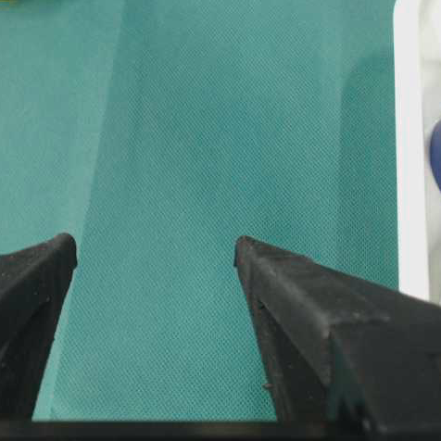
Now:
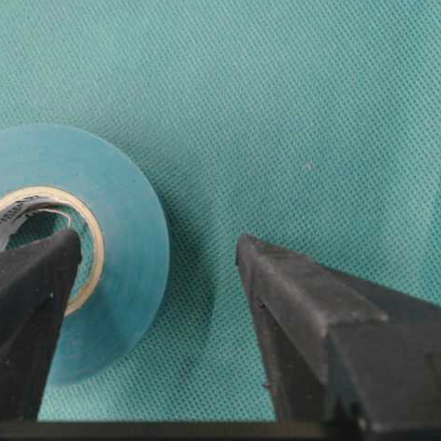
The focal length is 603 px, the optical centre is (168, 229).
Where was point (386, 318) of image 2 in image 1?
on the gripper
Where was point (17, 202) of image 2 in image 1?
out of view
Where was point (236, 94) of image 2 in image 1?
out of view
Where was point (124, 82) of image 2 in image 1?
out of view
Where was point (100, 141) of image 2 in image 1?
out of view
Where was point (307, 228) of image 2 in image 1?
out of view
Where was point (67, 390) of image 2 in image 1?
out of view
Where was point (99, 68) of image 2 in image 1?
out of view
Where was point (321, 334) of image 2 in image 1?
on the gripper
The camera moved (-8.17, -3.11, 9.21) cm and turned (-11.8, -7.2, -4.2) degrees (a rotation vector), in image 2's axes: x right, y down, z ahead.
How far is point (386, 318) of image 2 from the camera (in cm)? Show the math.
Same point in image 1: it moves with the camera, so can't triangulate
Depth ≈ 9.2 cm
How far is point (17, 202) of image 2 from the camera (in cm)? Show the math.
Same point in image 1: out of view, so can't triangulate
Depth ≈ 16.8 cm
